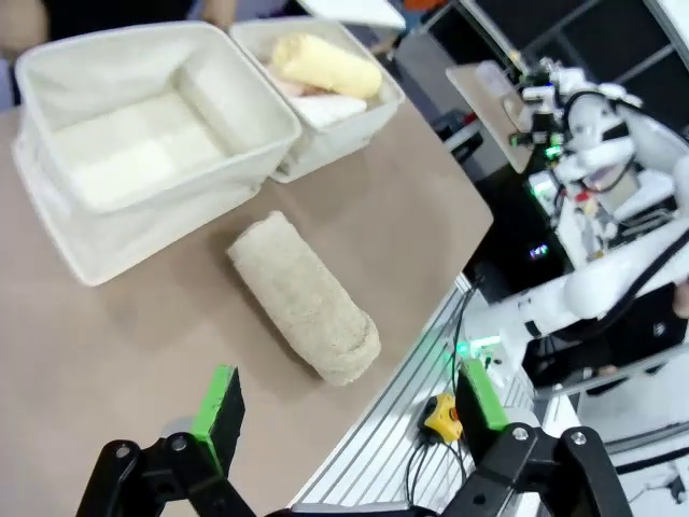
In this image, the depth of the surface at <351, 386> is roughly 0.50 metres.
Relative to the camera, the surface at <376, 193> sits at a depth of 0.70 metres.
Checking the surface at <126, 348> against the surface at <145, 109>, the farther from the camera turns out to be the surface at <145, 109>.
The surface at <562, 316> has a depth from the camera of 0.77 metres.
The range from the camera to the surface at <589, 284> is 0.67 metres.
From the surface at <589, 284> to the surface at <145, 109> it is 0.82 metres.
